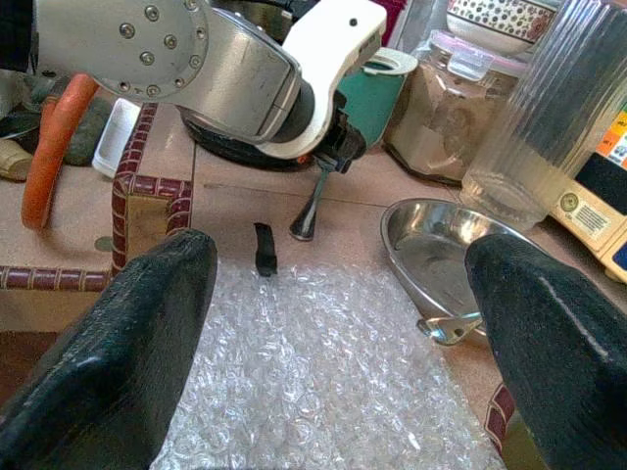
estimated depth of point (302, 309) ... 22.1 centimetres.
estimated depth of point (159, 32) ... 15.2 centimetres.
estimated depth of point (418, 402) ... 18.9 centimetres.
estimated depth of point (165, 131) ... 38.9 centimetres.
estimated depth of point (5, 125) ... 46.9 centimetres.
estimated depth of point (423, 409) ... 18.6 centimetres.
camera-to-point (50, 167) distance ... 30.1 centimetres.
